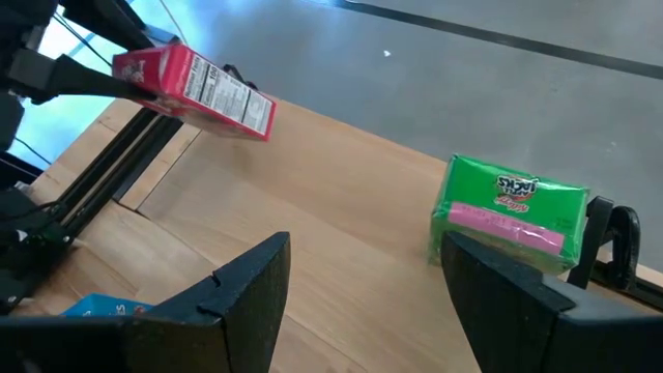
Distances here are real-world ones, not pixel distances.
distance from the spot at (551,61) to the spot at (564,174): 60.6cm
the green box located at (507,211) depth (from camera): 17.2cm
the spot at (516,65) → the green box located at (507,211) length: 172.5cm
